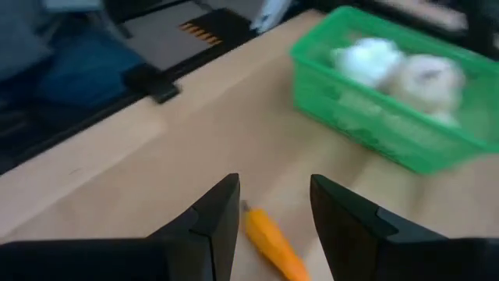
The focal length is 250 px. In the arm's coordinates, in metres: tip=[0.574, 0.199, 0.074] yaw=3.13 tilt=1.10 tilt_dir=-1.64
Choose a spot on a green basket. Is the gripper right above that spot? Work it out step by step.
Green basket: pixel (390, 117)
Going straight down, the gripper lands at: (258, 234)
Gap right in the picture ≈ 0.090 m
Gap up in the picture ≈ 0.073 m
Picture right, in the arm's axes = (cos(yaw), sin(yaw)) = (cos(3.13), sin(3.13)) = (-1.000, 0.012)
Picture up, in the arm's axes = (-sin(yaw), cos(yaw)) = (-0.012, -1.000)
Move = gap right * picture right + gap up * picture up = 0.090 * (-1.000, 0.012) + 0.073 * (-0.012, -1.000) = (-0.091, -0.072) m
Target = tip + move = (0.574, 0.199) + (-0.091, -0.072) = (0.483, 0.127) m
Length of the move = sqrt((-0.091)^2 + (-0.072)^2) = 0.116 m
Lined up (within 0.02 m)? 0.116 >= 0.02, so no
